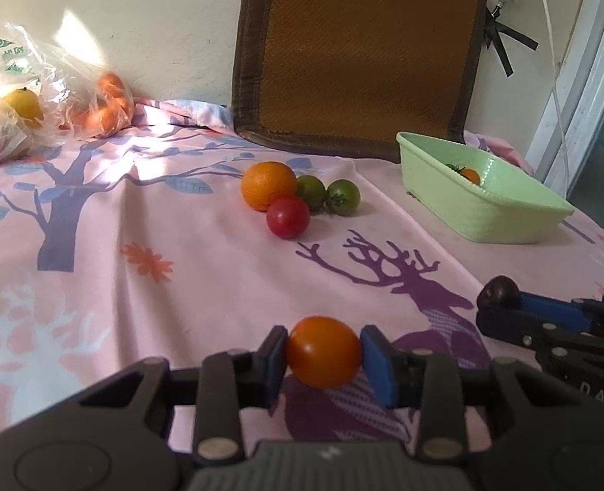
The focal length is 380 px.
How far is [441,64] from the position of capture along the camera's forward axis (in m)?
0.51

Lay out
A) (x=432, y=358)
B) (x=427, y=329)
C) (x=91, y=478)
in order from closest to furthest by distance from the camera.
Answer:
(x=91, y=478), (x=432, y=358), (x=427, y=329)

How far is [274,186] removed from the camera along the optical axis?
26.4 cm

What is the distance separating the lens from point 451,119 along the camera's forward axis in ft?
1.89

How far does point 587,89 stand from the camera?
1.886 ft

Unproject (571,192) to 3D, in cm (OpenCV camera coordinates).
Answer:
(55.8, -11.2, 64.1)

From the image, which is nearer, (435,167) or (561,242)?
(435,167)

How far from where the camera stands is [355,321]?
0.668ft

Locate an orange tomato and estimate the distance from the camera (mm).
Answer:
(323, 352), 136 mm

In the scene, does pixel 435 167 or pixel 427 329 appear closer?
pixel 427 329

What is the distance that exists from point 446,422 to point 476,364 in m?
0.15

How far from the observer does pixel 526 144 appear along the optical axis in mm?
699

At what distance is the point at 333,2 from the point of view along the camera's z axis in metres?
0.42

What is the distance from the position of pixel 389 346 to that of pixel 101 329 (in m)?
0.13

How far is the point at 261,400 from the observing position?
4.02 inches

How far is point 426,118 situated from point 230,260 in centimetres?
46.4

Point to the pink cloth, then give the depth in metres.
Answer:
(198, 262), 0.218 metres

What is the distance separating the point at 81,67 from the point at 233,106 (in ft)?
0.69

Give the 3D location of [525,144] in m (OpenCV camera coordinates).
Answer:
(0.479, -0.221, 0.700)
